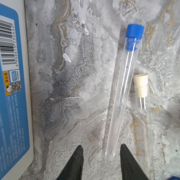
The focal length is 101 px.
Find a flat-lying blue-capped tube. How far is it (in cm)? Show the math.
Pixel: (122, 87)
Edge pixels: (106, 158), (136, 24)
Size in the image = sqrt((136 - 106)^2 + (158 - 24)^2) = 137 px
True size: about 16.7 cm
Distance = focal length * true size / size in the image = 101 * 16.7 / 137 = 12.3 cm
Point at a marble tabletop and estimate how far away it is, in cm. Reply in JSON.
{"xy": [69, 121], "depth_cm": 15.3}
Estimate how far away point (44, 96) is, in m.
0.150
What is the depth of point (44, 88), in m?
0.146
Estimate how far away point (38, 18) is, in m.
0.120
